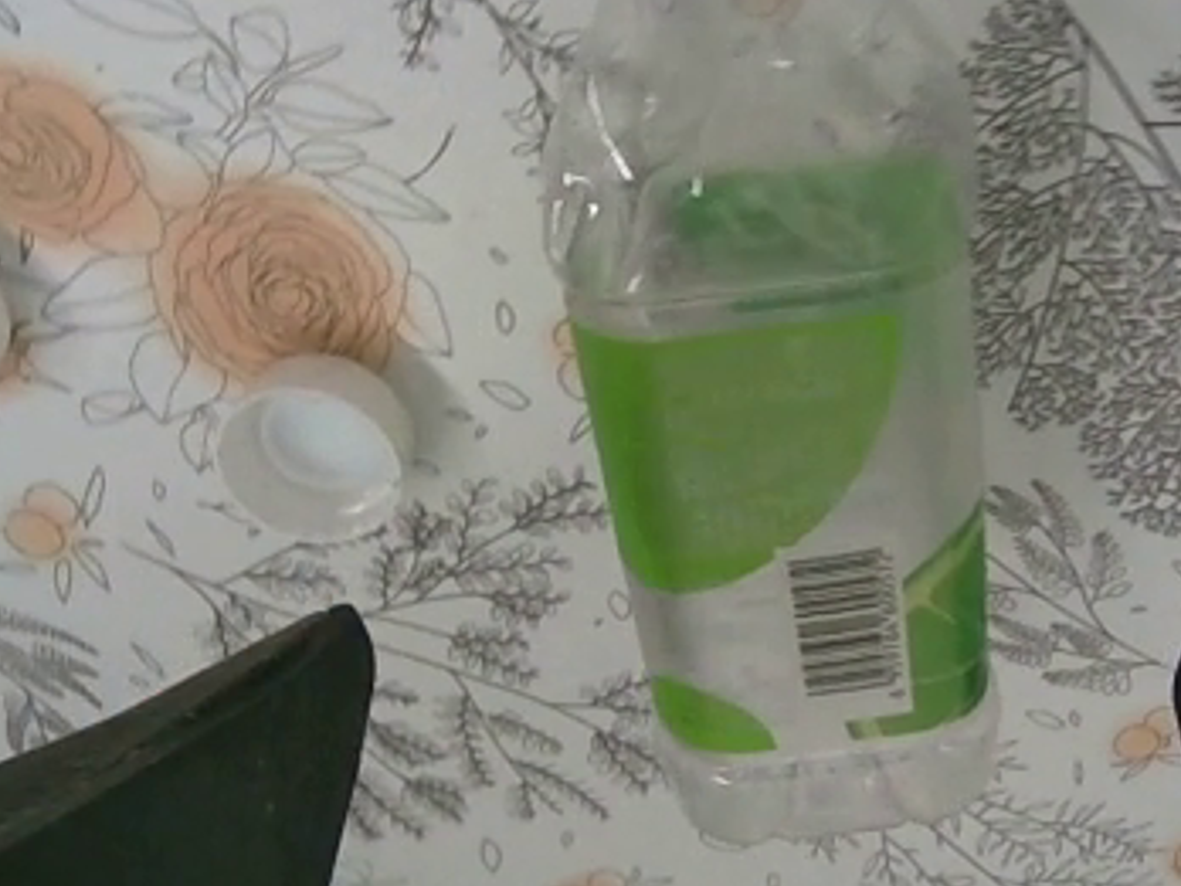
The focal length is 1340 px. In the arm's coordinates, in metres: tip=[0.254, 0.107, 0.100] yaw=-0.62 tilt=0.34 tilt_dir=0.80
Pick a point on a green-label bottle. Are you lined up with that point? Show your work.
Green-label bottle: at (775, 446)
Where the gripper would land: (761, 492)
Error right in the image ≈ 0.002 m
Error up in the image ≈ 0.006 m
Image right, in the arm's axes = (cos(yaw), sin(yaw)) = (cos(-0.62), sin(-0.62)) = (0.814, -0.581)
Image up, in the arm's axes = (-sin(yaw), cos(yaw)) = (0.581, 0.814)
Move = error right · image right + error up · image up = 0.002 · (0.814, -0.581) + 0.006 · (0.581, 0.814) = (0.005, 0.004) m
New position = tip + move = (0.254, 0.107) + (0.005, 0.004) = (0.259, 0.111) m
Length of the move = √(0.005² + 0.004²) = 0.006 m
Lined up (within 0.02 m)? 0.006 < 0.02, so yes
